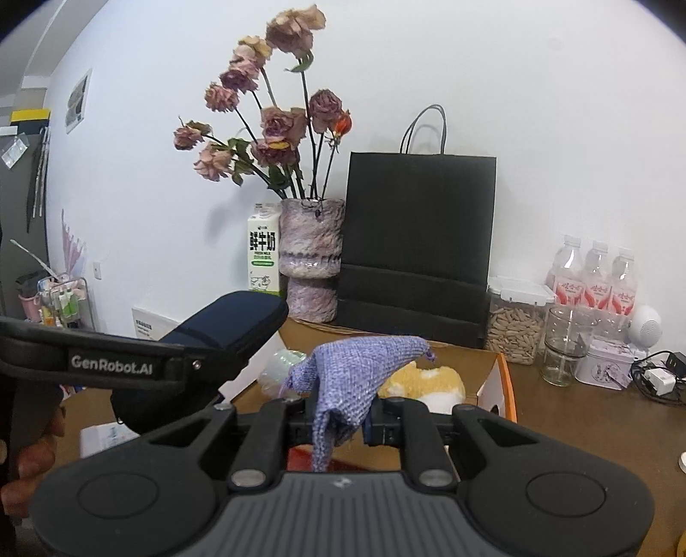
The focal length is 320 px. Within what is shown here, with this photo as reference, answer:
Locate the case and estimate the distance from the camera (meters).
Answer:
(223, 326), 0.199 meters

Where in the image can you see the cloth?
(352, 377)

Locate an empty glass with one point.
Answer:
[564,343]

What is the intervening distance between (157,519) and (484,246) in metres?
0.49

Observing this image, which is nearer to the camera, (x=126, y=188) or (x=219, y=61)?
(x=219, y=61)

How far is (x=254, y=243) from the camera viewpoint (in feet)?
2.10

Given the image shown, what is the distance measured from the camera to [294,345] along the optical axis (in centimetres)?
46.6

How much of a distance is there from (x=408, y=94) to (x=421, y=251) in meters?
0.33

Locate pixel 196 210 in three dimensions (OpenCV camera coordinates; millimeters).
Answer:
(-431, -289, 827)

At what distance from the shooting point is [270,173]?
55.6 centimetres

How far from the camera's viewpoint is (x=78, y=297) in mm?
1238

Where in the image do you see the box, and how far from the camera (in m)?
(497, 381), 0.322 m

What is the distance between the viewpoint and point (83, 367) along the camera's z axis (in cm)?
8.4

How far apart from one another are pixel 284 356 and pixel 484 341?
0.33 meters

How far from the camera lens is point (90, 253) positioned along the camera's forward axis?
4.018 ft

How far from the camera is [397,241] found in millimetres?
509

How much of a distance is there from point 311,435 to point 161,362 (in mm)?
69

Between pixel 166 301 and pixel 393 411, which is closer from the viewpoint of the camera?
pixel 393 411

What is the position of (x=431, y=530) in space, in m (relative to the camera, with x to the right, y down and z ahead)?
(0.014, 0.036, 0.042)

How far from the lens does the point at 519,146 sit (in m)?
0.46

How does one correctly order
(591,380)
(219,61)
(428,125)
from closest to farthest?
(591,380) < (428,125) < (219,61)
